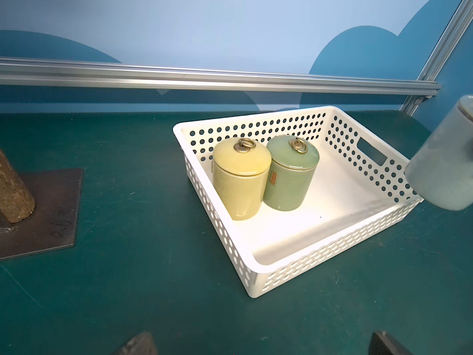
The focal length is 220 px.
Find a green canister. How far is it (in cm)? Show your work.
Pixel: (294, 153)
Endpoints: (289, 210), (294, 136)
Apparent span = sqrt((294 - 289)**2 + (210 - 136)**2) = 74 px
Actual span ~ 10.5 cm
Depth = focal length * actual span / apparent span = 220 * 10.5 / 74 = 31.2 cm
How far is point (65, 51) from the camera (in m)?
0.397
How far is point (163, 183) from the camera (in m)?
0.353
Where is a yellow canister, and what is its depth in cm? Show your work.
Pixel: (241, 157)
Endpoints: (241, 138), (241, 219)
Apparent span = 219 - 138 = 81 px
Actual span ~ 10.7 cm
Depth = focal length * actual span / apparent span = 220 * 10.7 / 81 = 29.1 cm
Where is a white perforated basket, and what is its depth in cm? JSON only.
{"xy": [359, 198], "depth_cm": 40.8}
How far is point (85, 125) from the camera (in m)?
0.416
